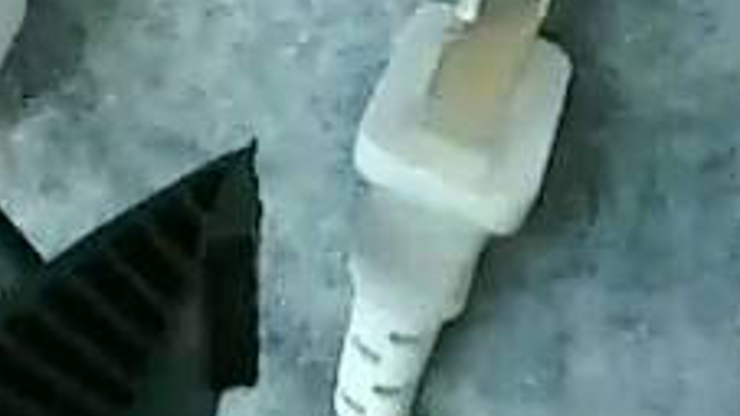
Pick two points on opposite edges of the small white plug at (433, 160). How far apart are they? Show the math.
Actual span ~ 1.4 cm
Edge pixels: (357, 135), (534, 194)
Apparent span = sqrt((534 - 357)**2 + (194 - 135)**2) = 187 px
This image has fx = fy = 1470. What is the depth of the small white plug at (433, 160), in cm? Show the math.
Depth = focal length * actual span / apparent span = 1470 * 1.4 / 187 = 11.0 cm
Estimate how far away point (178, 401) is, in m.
0.108
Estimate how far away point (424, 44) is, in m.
0.122
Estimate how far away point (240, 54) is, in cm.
13.5
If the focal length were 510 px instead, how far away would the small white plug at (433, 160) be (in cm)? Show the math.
Depth = focal length * actual span / apparent span = 510 * 1.4 / 187 = 3.8 cm
